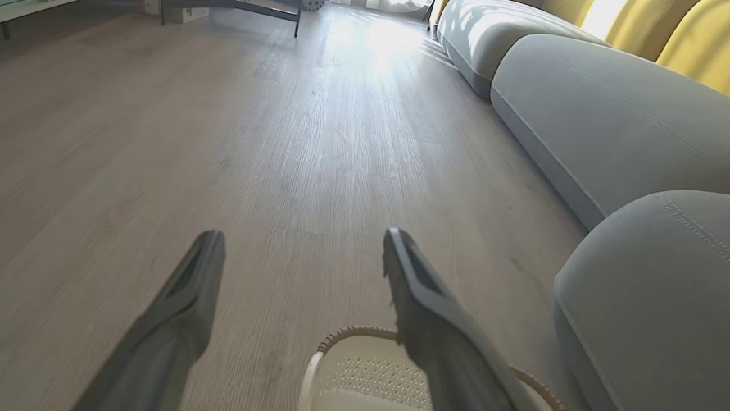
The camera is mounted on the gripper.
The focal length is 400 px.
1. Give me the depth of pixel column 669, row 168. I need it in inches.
34.2 in
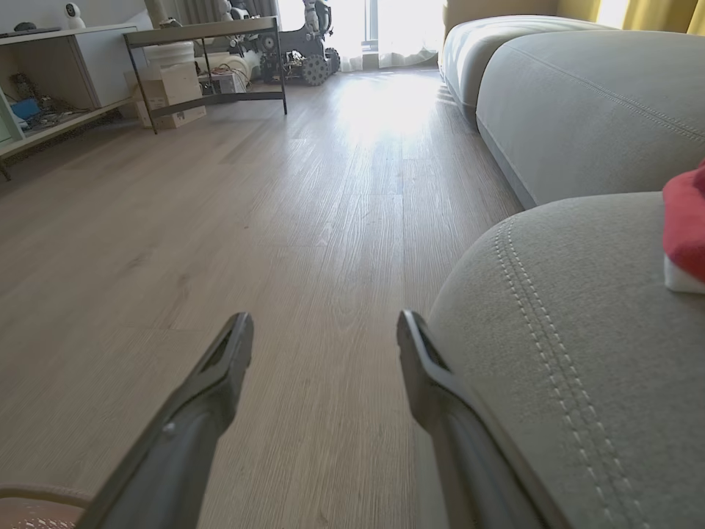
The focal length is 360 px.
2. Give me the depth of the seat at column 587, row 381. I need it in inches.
6.6 in
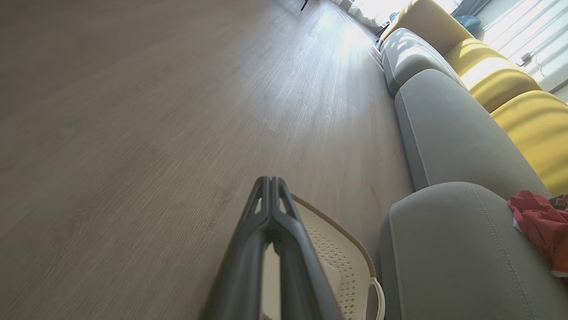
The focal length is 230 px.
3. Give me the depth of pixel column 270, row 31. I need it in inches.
55.3 in
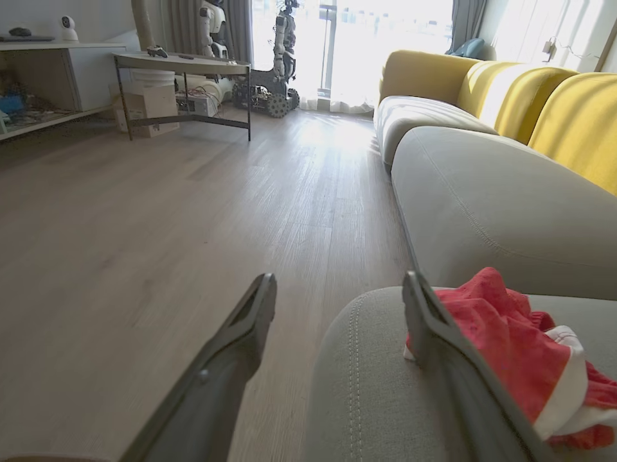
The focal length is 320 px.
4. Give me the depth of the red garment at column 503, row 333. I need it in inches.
9.0 in
